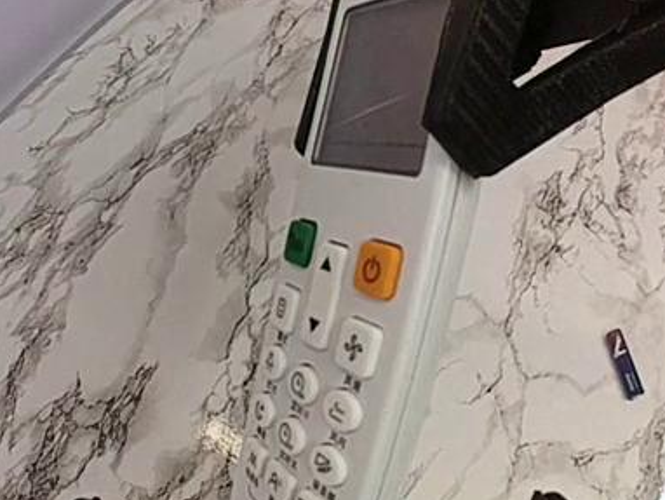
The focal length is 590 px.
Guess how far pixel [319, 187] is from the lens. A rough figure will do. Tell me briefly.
5 inches, roughly.
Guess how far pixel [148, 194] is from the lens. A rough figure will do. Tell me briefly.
17 inches, roughly.
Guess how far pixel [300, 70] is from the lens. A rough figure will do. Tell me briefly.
19 inches, roughly.
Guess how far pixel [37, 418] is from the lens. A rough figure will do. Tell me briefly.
14 inches, roughly.
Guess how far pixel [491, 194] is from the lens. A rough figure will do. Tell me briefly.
16 inches, roughly.
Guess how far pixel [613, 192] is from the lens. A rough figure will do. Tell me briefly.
15 inches, roughly.
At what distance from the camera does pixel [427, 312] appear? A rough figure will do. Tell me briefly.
4 inches, roughly.
